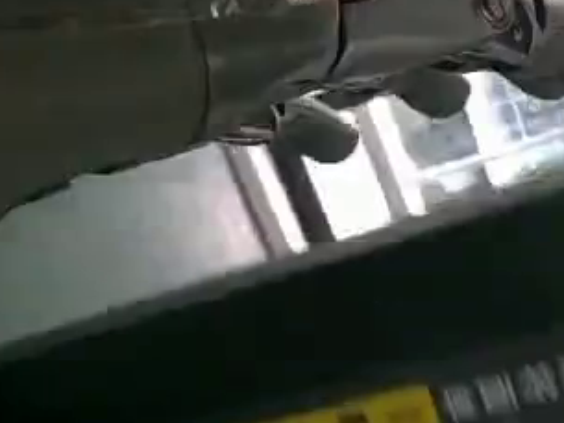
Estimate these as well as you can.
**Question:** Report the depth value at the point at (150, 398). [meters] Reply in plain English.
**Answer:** The depth of the point at (150, 398) is 0.342 meters.

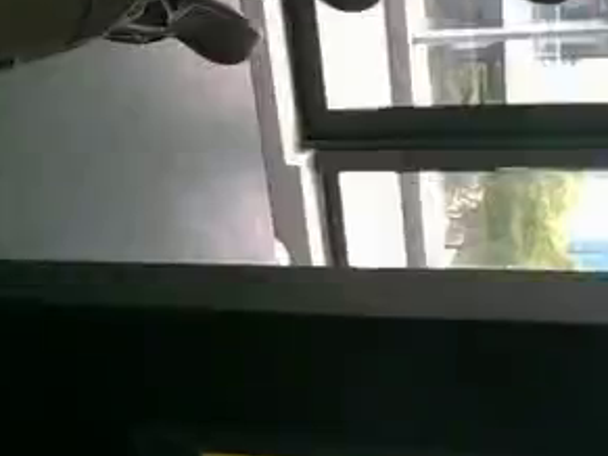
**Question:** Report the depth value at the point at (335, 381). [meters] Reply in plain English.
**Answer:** The depth of the point at (335, 381) is 0.301 meters.

